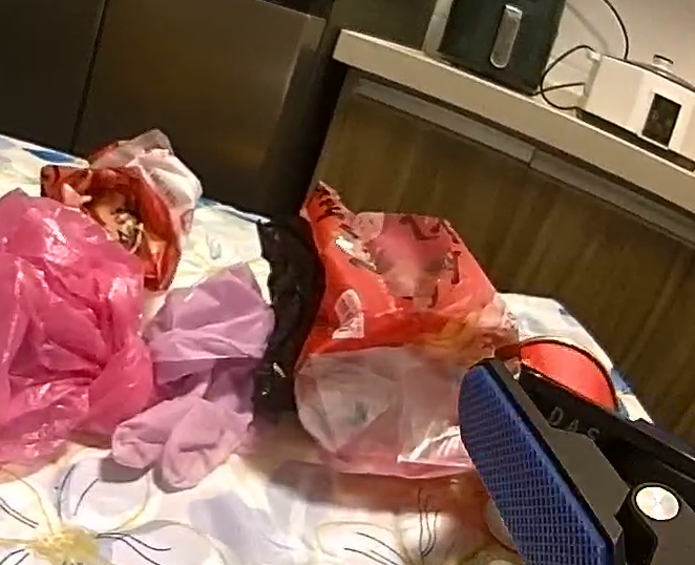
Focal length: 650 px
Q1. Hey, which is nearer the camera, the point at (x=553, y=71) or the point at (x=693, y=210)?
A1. the point at (x=693, y=210)

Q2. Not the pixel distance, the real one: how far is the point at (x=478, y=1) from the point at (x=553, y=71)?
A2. approximately 0.264 m

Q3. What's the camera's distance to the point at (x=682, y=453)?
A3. approximately 0.159 m

